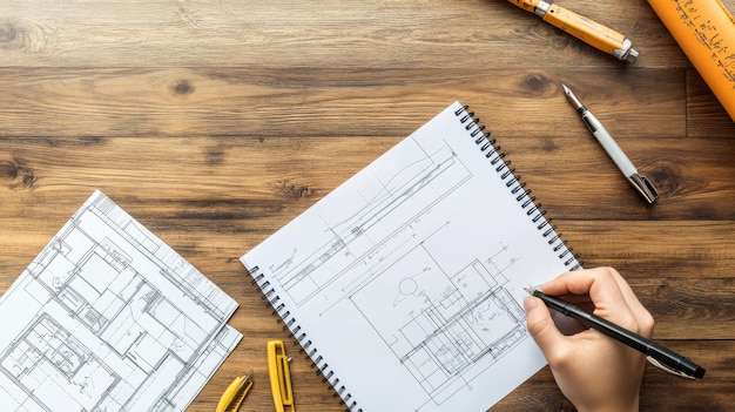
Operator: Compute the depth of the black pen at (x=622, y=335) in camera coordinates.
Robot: 78.1 centimeters.
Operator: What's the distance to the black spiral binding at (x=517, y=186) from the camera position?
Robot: 86.3 centimeters.
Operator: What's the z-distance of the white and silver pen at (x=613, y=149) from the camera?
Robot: 86.0 centimeters.
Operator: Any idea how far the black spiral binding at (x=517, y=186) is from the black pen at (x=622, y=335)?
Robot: 15.0 centimeters.
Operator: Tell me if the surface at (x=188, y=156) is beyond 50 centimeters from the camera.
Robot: Yes.
